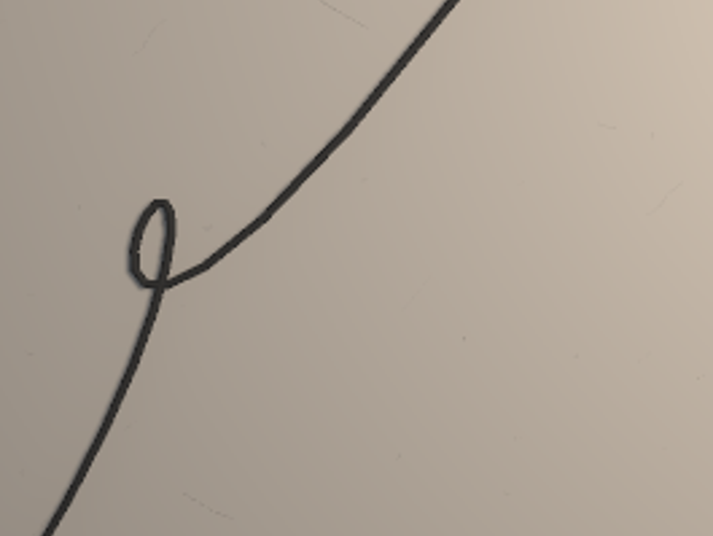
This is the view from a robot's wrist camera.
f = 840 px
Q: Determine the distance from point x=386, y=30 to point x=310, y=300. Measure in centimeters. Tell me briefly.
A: roughly 9.3 cm
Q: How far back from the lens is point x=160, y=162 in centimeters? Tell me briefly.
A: Close to 29.5 cm.
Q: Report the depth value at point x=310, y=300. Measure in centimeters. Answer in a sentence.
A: Point x=310, y=300 sits about 29.7 cm away.
